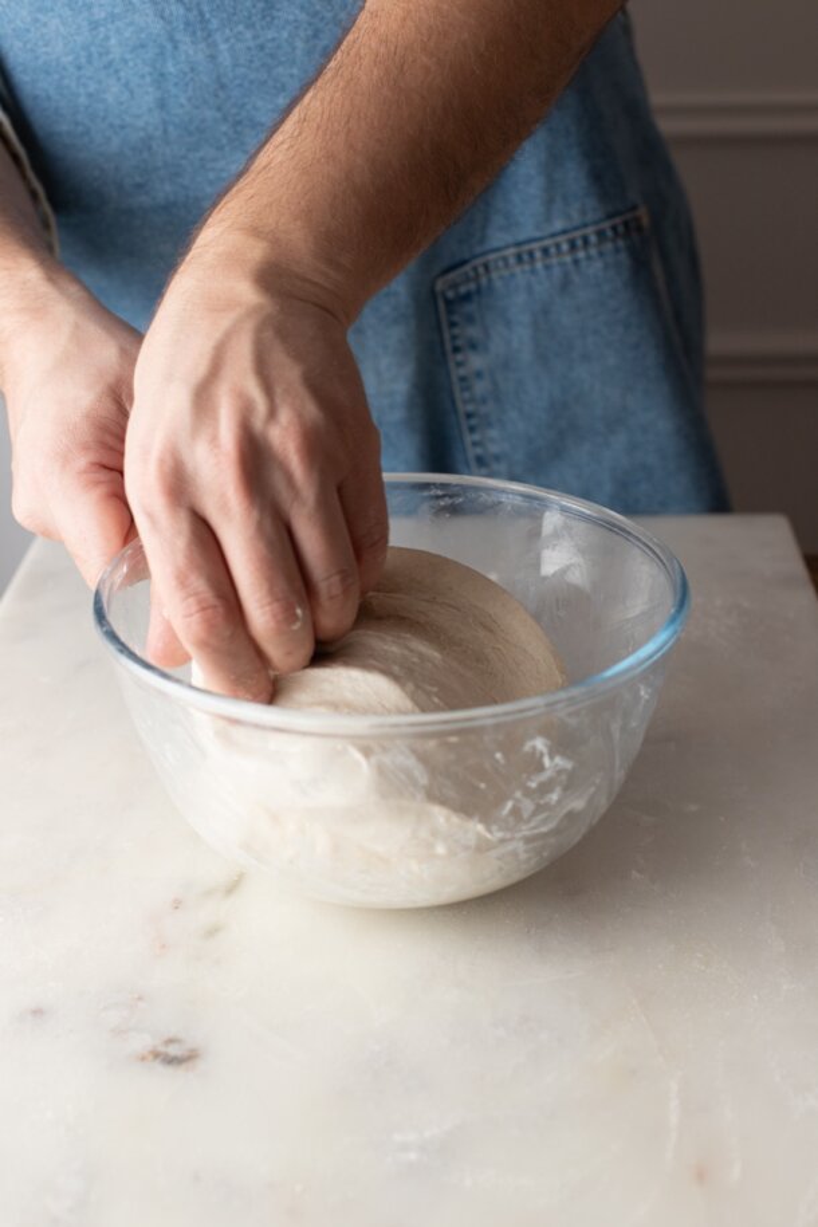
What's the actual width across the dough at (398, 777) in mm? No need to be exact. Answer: around 149 mm
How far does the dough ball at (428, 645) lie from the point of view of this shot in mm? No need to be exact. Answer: around 816 mm
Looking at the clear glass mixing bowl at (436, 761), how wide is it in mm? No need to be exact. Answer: around 214 mm
